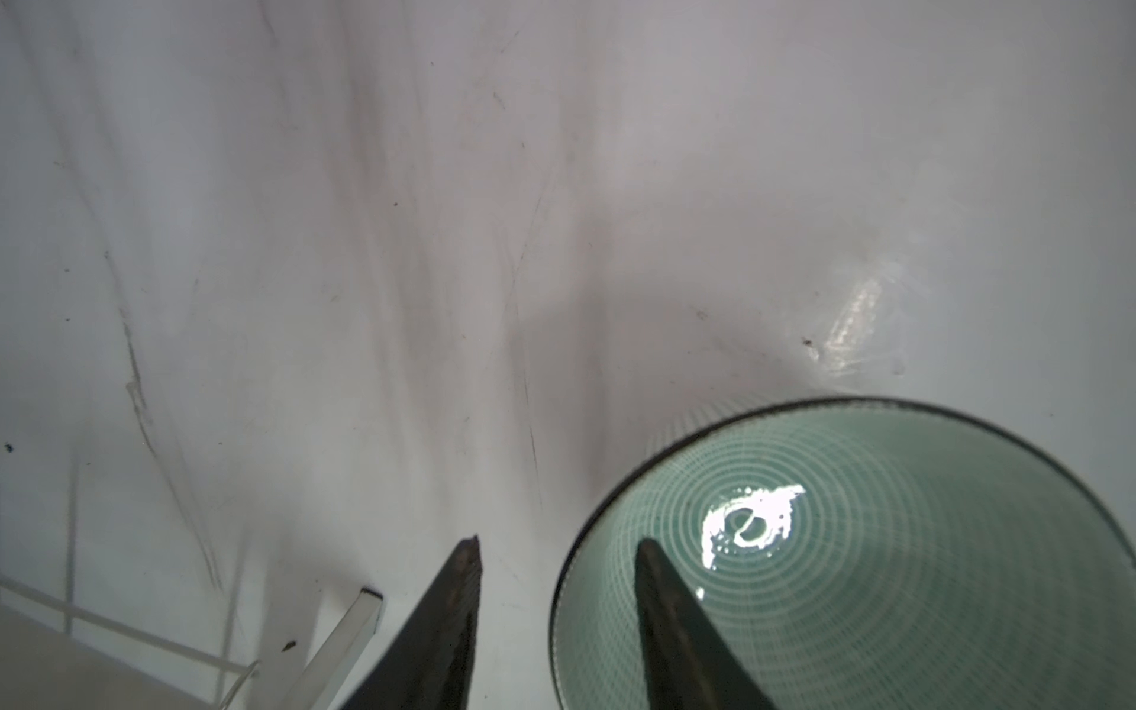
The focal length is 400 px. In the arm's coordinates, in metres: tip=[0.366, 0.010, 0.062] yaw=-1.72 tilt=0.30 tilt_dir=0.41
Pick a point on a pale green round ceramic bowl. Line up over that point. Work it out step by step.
Pale green round ceramic bowl: at (775, 496)
Going straight down, the gripper lands at: (572, 454)
Gap right in the image ≈ 0.067 m
Gap up in the image ≈ -0.005 m
Image right, in the arm's axes = (cos(yaw), sin(yaw)) = (cos(-1.72), sin(-1.72)) = (-0.149, -0.989)
Image up, in the arm's axes = (-sin(yaw), cos(yaw)) = (0.989, -0.149)
Move = gap right × image right + gap up × image up = 0.067 × (-0.149, -0.989) + (-0.005) × (0.989, -0.149) = (-0.015, -0.066) m
Goal = tip + move = (0.366, 0.010) + (-0.015, -0.066) = (0.351, -0.056) m
Length of the move = √((-0.015)² + (-0.066)²) = 0.068 m
Lined up before the move (within 0.02 m)? 0.068 ≥ 0.02, so no
